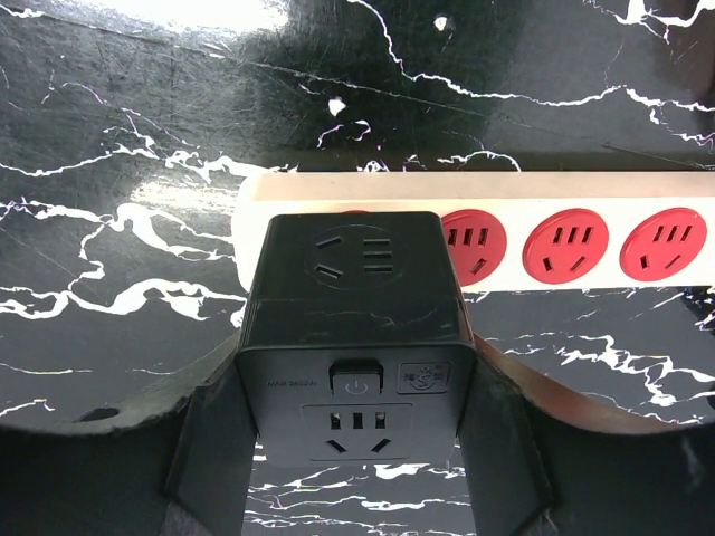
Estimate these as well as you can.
Q: If the camera moved only as far as the white power strip seen at (522, 200) is away, would it still fall short of the plug seen at (355, 356)?
A: no
Q: Is a left pan the correct fix for the white power strip seen at (522, 200) being off-centre?
A: no
Q: To slide the white power strip seen at (522, 200) away from the centre of the photo, which side of it should I push, right or left?
A: left
